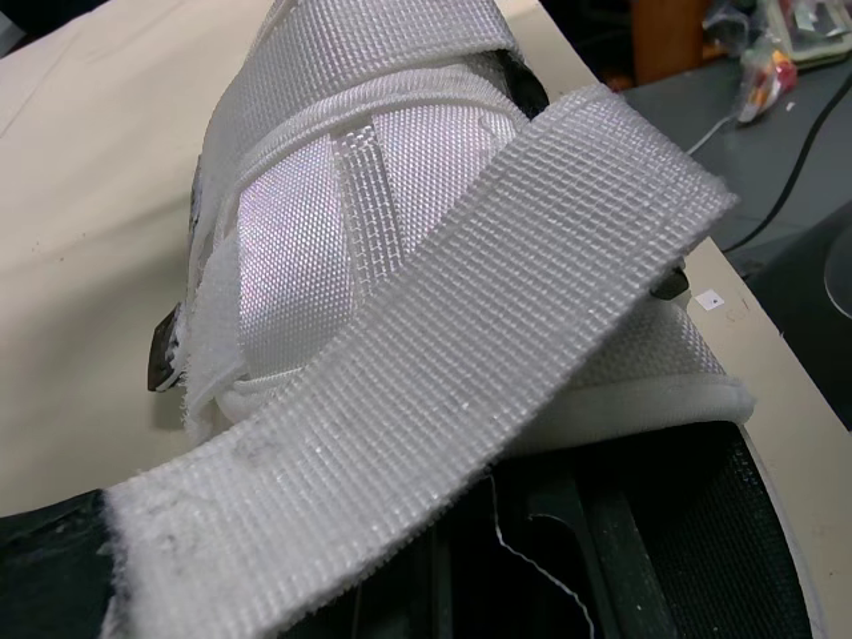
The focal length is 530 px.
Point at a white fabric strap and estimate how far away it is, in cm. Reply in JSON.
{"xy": [253, 529], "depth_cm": 5.6}
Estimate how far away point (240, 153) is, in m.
0.086
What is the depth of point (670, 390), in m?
0.062
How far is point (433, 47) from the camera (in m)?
0.080
